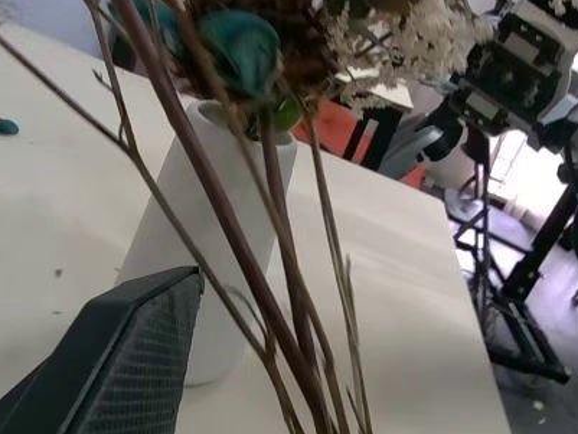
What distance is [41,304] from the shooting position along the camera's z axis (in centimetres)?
36.5

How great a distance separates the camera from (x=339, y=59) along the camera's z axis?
0.657 ft

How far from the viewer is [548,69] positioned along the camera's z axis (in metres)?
0.326

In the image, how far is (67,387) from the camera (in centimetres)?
6.5

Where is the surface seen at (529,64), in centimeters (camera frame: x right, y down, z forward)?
(14.3, -9.1, 32.8)

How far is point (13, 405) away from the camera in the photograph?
0.211ft

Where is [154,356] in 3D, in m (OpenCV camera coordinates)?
(-0.019, 0.020, 0.082)

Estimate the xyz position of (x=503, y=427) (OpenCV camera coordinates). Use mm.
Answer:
(169, 166, 423)

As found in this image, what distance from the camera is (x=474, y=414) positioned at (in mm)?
425

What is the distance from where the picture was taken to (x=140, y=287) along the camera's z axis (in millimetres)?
90

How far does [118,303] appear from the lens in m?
0.080

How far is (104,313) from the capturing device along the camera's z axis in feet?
0.255
